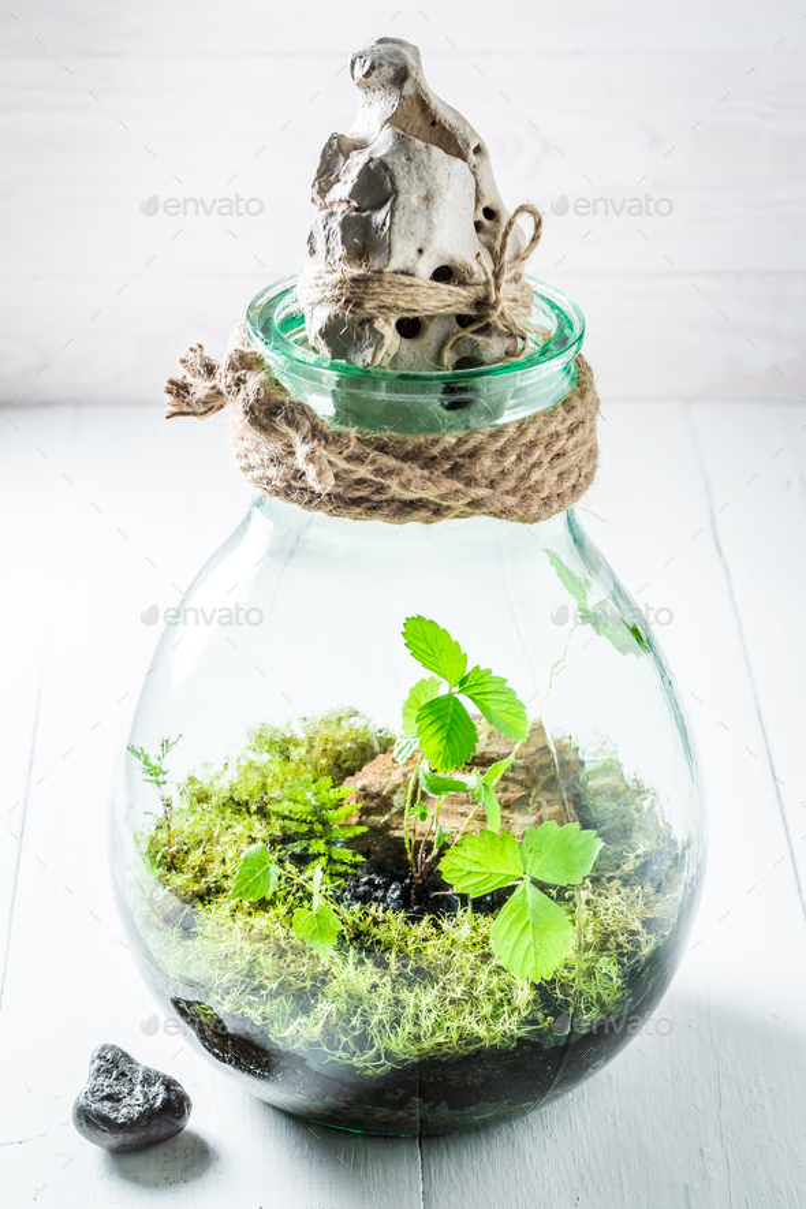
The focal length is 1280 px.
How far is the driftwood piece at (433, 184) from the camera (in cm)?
66.4
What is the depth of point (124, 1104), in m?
0.881
